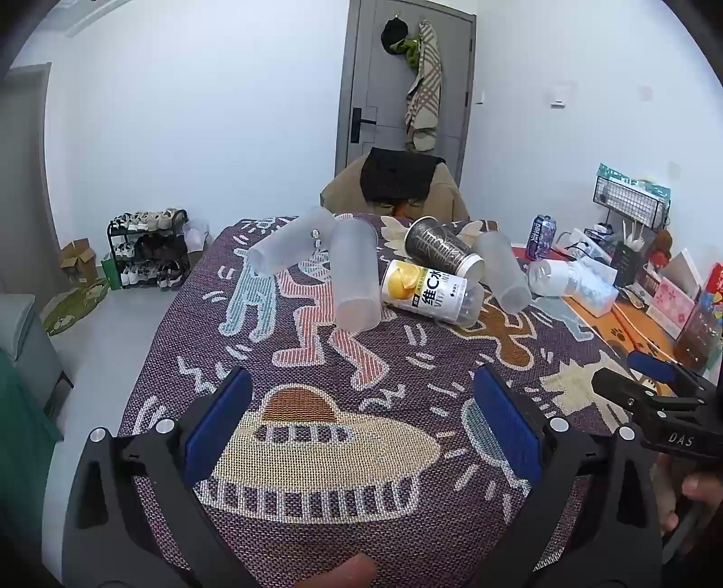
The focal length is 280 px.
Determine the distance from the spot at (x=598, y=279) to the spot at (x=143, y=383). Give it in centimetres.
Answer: approximately 74.4 centimeters
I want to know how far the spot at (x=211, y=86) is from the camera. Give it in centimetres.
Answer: approximately 120.1 centimeters
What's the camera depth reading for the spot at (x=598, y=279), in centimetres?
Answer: approximately 41.3 centimeters
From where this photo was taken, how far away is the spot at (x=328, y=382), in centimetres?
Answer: approximately 26.5 centimeters
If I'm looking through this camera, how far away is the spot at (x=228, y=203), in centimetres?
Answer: approximately 164.8 centimeters
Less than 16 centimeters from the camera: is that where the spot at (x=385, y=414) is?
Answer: no
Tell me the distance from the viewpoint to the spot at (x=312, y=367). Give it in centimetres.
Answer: approximately 28.3 centimeters
